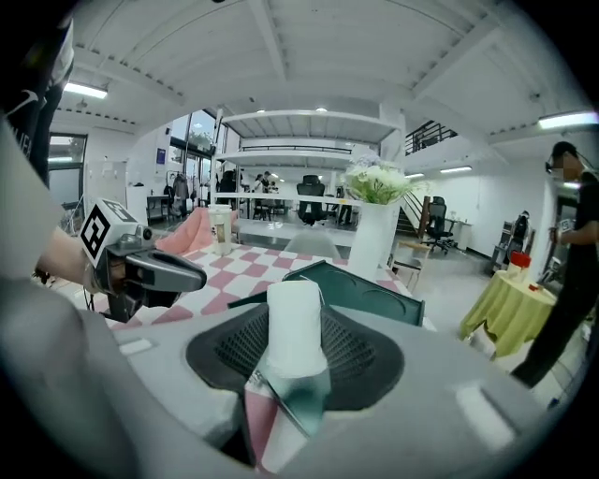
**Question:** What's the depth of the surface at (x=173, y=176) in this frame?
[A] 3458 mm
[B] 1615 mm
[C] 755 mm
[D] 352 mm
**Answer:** [A] 3458 mm

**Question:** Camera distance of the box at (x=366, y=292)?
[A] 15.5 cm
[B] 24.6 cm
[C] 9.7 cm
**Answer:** [B] 24.6 cm

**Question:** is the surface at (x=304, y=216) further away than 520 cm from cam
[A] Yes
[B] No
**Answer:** [B] No

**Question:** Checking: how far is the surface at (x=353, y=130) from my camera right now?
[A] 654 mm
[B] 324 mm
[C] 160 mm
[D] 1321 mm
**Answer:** [D] 1321 mm

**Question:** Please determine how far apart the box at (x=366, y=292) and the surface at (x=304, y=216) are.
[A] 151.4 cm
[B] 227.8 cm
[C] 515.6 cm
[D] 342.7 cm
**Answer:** [B] 227.8 cm

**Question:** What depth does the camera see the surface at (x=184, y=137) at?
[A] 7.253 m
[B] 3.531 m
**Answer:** [B] 3.531 m

